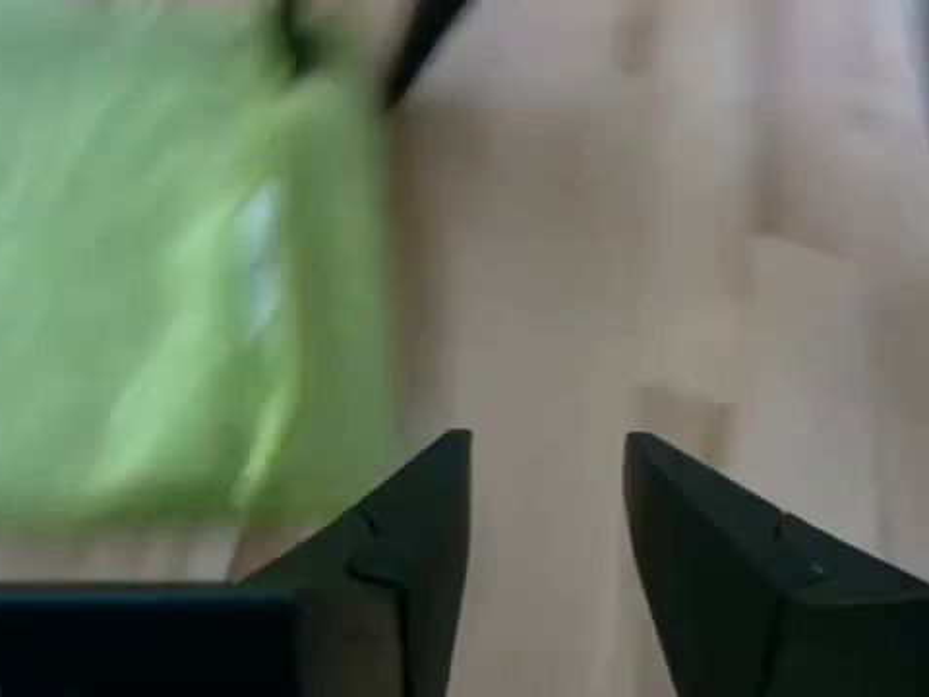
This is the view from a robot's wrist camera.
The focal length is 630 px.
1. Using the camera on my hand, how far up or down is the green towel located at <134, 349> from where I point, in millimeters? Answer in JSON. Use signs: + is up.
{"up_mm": 6}
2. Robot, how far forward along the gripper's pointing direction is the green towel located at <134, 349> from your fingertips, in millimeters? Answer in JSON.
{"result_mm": 41}
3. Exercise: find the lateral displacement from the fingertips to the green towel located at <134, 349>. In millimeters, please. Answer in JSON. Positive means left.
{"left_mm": 97}
